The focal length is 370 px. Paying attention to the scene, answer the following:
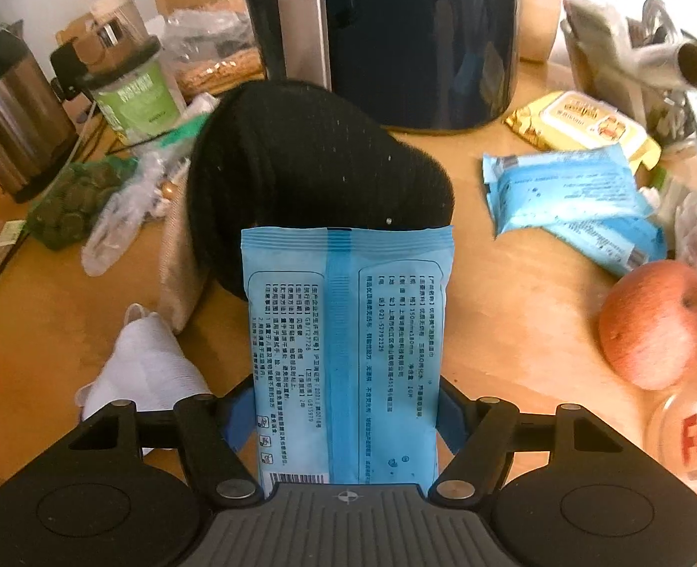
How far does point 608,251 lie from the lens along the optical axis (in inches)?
8.32

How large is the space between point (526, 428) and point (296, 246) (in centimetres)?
9.0

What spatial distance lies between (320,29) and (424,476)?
9.71 inches

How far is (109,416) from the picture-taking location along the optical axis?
78 millimetres

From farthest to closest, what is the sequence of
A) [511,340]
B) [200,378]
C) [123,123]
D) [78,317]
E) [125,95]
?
1. [123,123]
2. [125,95]
3. [78,317]
4. [511,340]
5. [200,378]

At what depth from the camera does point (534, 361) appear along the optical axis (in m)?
0.194

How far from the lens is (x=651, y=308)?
146mm

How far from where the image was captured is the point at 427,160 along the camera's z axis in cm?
21.8

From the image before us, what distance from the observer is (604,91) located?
249 millimetres

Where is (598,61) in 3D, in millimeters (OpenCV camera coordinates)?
(215, -193, 226)

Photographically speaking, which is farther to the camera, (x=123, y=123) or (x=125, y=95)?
(x=123, y=123)

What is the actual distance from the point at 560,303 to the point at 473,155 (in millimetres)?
145

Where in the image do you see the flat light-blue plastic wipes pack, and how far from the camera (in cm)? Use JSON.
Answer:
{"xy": [347, 345], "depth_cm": 12.0}

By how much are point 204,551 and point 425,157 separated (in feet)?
0.736

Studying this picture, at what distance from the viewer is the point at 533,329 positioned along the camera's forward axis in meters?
0.205

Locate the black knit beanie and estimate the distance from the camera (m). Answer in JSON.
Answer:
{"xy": [312, 170], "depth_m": 0.170}

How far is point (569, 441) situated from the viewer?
0.238 ft

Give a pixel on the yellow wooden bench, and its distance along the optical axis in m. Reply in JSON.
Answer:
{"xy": [527, 295], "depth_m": 0.217}

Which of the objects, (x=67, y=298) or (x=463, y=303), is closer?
(x=463, y=303)

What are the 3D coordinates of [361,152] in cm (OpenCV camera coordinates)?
(0.7, -6.9, 18.9)
